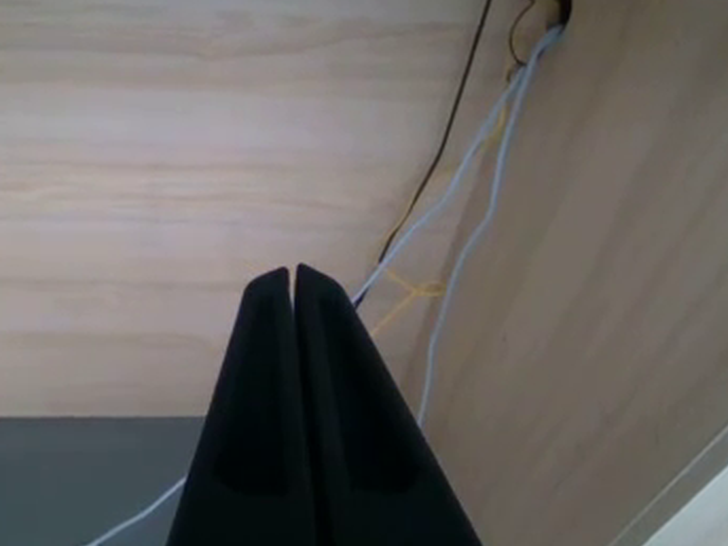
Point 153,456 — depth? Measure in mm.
1040 millimetres
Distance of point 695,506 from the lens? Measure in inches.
22.2 inches
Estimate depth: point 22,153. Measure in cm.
74.9 centimetres
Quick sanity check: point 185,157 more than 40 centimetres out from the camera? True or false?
true
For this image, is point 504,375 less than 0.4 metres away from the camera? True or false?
false
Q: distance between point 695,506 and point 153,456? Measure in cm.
74.4 centimetres
